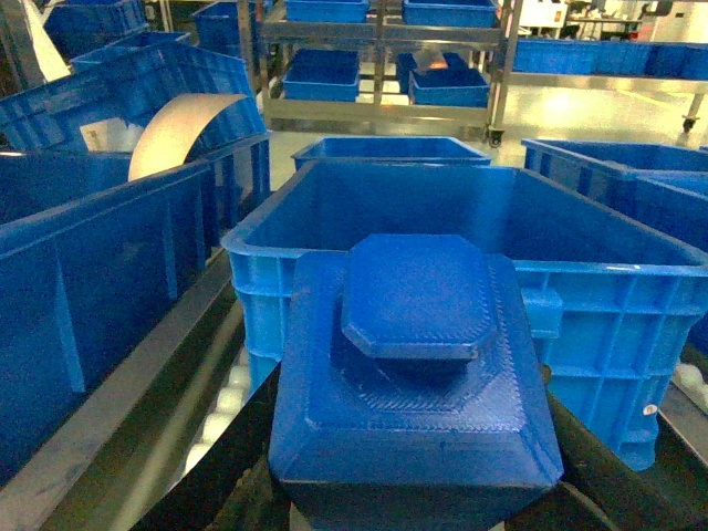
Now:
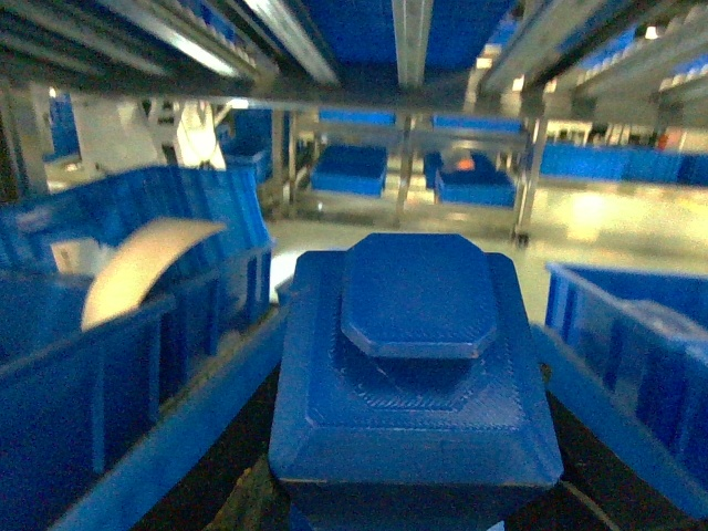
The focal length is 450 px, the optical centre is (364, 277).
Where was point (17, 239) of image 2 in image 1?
[46, 121]
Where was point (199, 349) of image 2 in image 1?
[224, 222]
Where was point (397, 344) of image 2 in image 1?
on the gripper
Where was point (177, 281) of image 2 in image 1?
[202, 152]
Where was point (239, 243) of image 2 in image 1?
[243, 129]
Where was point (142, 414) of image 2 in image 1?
[194, 261]
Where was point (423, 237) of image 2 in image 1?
on the gripper
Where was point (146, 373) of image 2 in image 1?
[193, 226]
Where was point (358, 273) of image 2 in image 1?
on the gripper
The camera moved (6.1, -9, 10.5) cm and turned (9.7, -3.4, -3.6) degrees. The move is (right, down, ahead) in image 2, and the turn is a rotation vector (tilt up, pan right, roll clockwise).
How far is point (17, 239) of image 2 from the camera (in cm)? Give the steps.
Match in image 1: (46, 121)
Lens distortion: small
Without the rotation = (46, 121) rotated by (-9.7, 3.4, 3.6) degrees = (104, 189)
Disparity in x = 104 - 17 = 87 px
Pixels from centre = 104 - 364 = -260 px
Depth = (focal length * move right - pixels from centre * move ahead) / disparity = (450 * 6.1 - (-260) * 10.5) / 87 = (2745 - (-2730)) / 87 = 5475 / 87 = 62.9 cm
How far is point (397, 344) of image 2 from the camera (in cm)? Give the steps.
Match in image 1: it moves with the camera, so can't triangulate
Depth by eye ≈ 5.9 cm
